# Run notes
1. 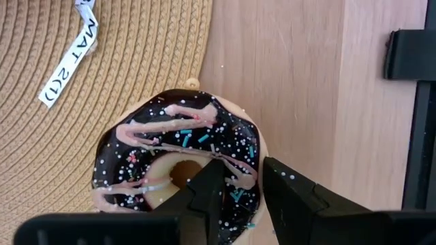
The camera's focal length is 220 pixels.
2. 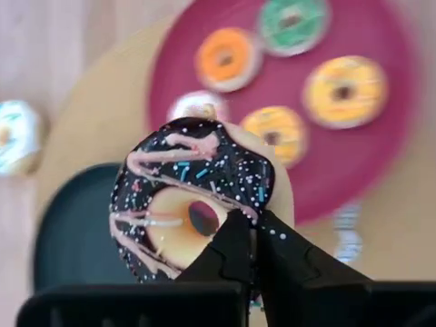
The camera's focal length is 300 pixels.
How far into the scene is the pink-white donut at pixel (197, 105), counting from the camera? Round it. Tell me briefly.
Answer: Looks like 25 cm.
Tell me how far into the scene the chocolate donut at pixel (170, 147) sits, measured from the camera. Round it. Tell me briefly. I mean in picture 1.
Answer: Depth: 9 cm.
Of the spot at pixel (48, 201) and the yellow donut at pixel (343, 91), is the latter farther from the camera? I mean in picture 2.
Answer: no
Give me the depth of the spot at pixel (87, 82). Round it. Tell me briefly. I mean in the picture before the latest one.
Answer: That's 12 cm.
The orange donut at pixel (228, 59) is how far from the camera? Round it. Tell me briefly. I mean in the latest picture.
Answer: 24 cm, roughly.
